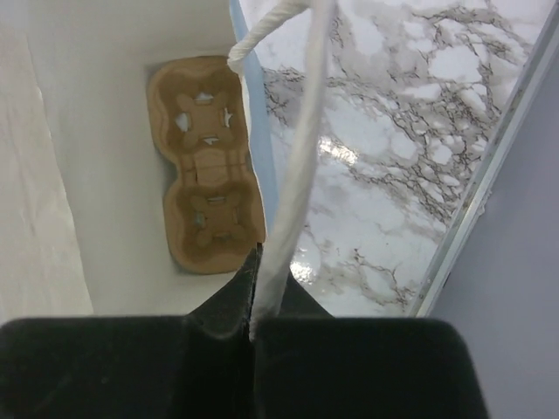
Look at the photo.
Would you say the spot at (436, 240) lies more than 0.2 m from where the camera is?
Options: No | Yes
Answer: Yes
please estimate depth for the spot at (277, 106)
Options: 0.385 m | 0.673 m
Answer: 0.385 m
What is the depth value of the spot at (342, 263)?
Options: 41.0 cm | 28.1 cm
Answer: 41.0 cm
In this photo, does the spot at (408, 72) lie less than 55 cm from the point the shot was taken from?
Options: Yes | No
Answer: Yes
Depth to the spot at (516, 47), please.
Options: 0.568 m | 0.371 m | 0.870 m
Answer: 0.371 m
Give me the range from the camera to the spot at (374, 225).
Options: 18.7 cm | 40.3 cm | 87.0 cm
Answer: 40.3 cm
